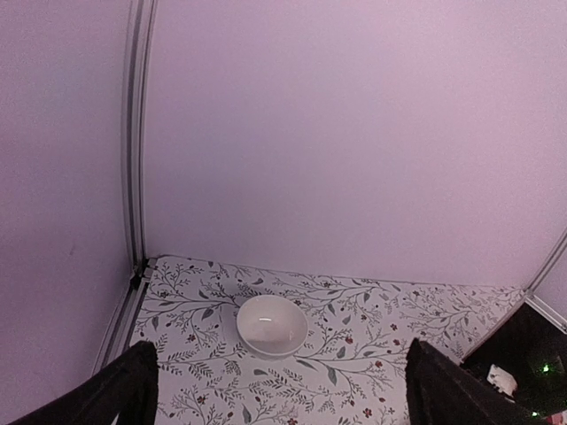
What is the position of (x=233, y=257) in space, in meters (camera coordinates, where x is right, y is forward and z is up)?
(-0.100, 0.626, -0.103)

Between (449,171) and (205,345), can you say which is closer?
(205,345)

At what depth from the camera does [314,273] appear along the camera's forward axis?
66.4 centimetres

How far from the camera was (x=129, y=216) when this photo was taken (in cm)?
53.1

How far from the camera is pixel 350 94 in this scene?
1.511 feet

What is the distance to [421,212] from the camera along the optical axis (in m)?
0.59

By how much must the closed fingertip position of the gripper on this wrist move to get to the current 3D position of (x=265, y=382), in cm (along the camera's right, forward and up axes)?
(-2.5, 32.9, -22.2)

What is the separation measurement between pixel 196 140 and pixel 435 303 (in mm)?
653

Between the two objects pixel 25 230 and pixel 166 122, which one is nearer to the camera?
pixel 25 230

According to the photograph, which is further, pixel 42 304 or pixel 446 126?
pixel 446 126

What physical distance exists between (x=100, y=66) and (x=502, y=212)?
86.2 cm

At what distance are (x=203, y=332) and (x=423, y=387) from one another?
46.4 cm

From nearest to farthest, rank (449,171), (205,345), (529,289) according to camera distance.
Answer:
(205,345) → (449,171) → (529,289)

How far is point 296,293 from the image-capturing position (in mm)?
606

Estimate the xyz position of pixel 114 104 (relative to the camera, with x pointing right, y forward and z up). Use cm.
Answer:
(-25.5, 39.8, 15.9)

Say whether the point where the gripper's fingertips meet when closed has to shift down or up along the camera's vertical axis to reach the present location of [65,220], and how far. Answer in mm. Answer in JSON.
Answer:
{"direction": "up", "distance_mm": 36}

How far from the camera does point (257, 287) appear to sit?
0.60 metres

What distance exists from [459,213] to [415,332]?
28.1 cm

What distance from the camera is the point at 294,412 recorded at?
1.269 ft

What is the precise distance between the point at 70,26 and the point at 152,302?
1.499 ft

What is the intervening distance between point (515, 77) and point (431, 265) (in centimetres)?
47.9

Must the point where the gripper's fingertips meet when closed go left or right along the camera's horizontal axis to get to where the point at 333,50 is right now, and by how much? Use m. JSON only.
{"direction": "right", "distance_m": 0.082}

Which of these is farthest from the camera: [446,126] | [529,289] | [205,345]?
[529,289]

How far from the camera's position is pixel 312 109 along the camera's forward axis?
1.550 feet

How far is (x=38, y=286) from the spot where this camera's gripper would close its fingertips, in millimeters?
317

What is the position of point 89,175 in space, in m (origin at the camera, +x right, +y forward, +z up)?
(-0.268, 0.365, 0.046)

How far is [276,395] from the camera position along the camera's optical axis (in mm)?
407
